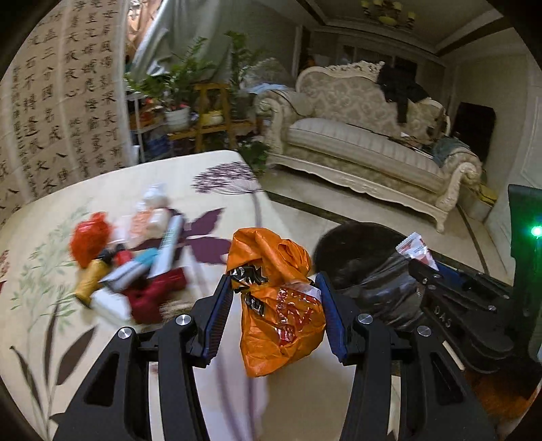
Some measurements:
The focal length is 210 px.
[request] open gripper how much for the crumpled orange bag? Measure in cm. Number only.
[reply] 4.1
[request] depth of the table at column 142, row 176
Measure in cm. Number only.
[reply] 34.3
